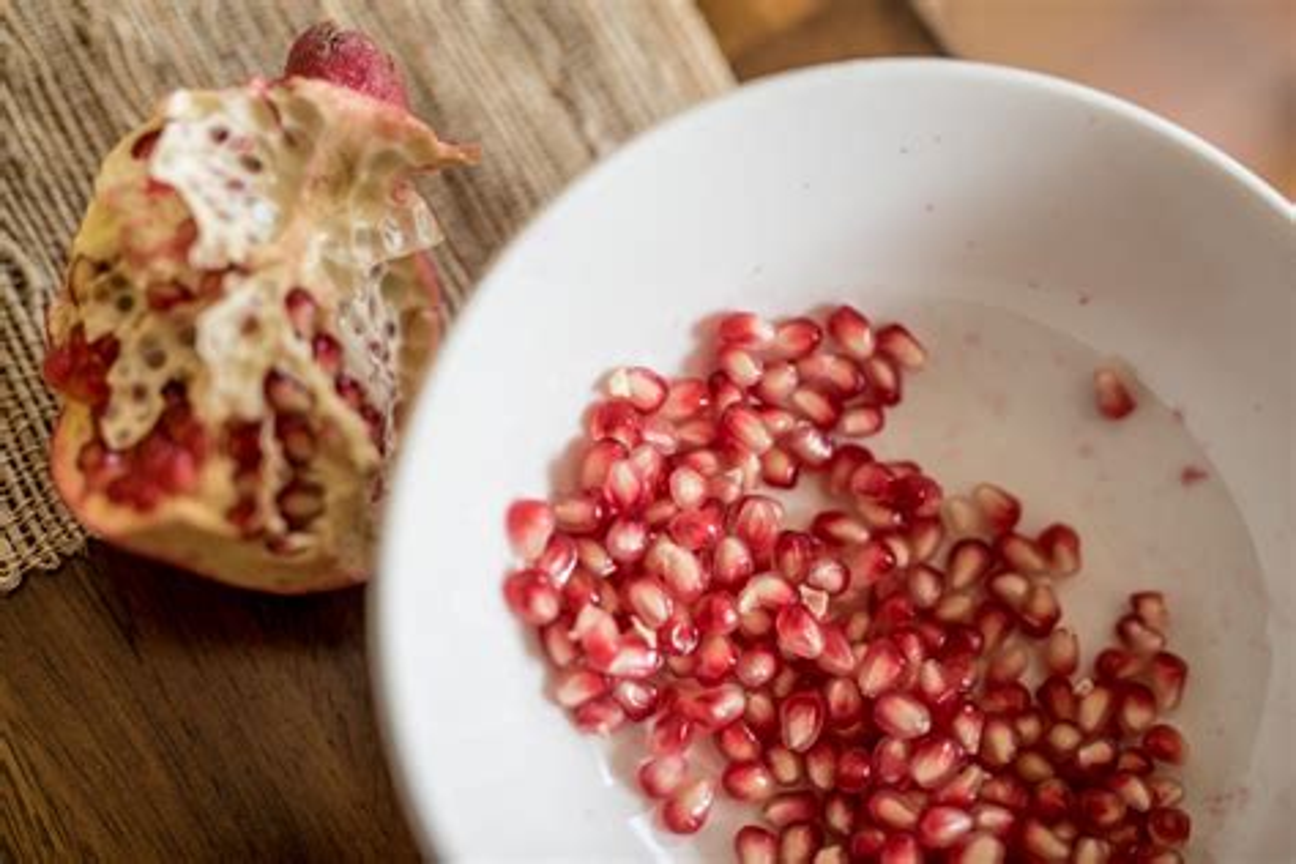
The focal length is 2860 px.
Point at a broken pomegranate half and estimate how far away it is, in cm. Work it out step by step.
Location: (252, 321)
Edges: (187, 567), (329, 25)
Span in the image = √((329 − 187)² + (567 − 25)²) = 560 px
True span ≈ 10.0 cm
Depth = focal length × true span / span in the image = 2860 × 10.0 / 560 = 51.1 cm
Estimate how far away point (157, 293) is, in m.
0.507
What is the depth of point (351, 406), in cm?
51.8
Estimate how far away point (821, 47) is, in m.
0.602
